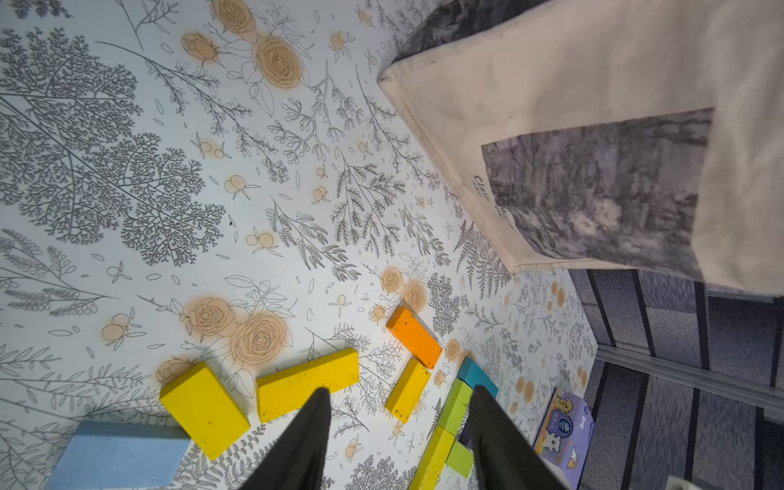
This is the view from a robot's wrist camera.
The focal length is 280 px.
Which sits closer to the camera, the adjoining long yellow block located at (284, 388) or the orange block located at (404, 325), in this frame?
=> The adjoining long yellow block is the nearer one.
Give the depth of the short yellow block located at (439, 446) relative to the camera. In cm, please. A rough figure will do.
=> I'd estimate 35 cm.
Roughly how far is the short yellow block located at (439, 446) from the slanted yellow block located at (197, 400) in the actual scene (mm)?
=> 287 mm or so.
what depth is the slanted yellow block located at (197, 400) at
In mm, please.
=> Estimated at 194 mm.
